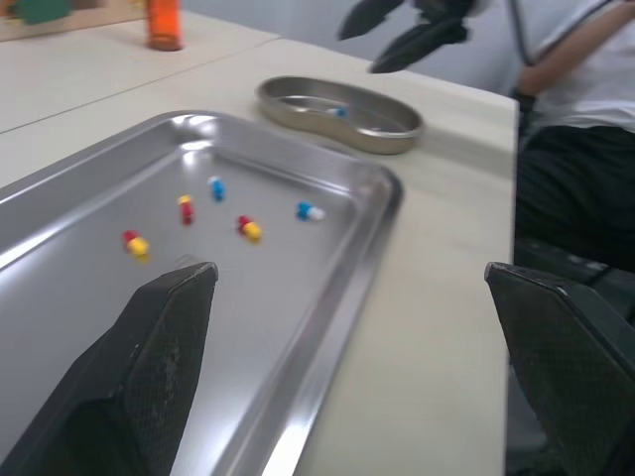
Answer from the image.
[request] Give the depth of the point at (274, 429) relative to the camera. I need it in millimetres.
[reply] about 140 millimetres
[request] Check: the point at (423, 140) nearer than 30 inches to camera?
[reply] yes
